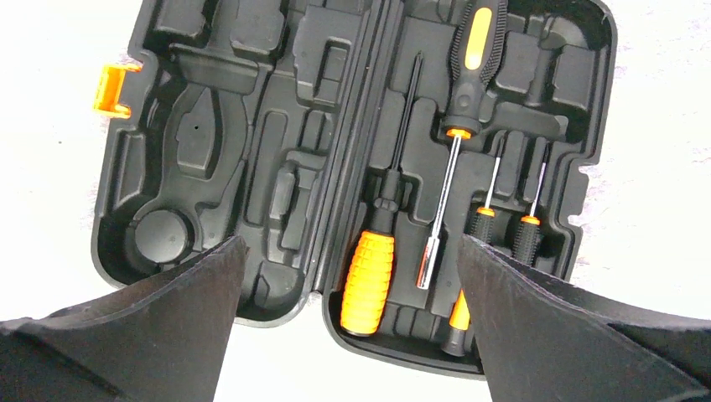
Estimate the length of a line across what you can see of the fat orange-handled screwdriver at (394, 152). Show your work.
Actual span ≈ 18.4 cm
Edges: (356, 335), (416, 54)
Apparent span = √((416 - 356)² + (335 - 54)²) = 287 px
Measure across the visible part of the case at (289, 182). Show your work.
Actual span ≈ 30.3 cm
Edges: (100, 178), (585, 190)
Apparent span = √((585 - 100)² + (190 - 178)²) = 485 px
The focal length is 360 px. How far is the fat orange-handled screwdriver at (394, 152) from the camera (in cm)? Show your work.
Depth = focal length × actual span / apparent span = 360 × 18.4 / 287 = 23.1 cm
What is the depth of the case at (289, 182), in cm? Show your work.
Depth = focal length × actual span / apparent span = 360 × 30.3 / 485 = 22.5 cm
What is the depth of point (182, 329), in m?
0.095
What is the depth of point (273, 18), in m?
0.234
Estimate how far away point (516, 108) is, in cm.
24.0
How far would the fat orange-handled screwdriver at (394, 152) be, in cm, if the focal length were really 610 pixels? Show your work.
Depth = focal length × actual span / apparent span = 610 × 18.4 / 287 = 39.1 cm
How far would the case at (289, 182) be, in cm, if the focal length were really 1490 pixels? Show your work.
Depth = focal length × actual span / apparent span = 1490 × 30.3 / 485 = 93.1 cm
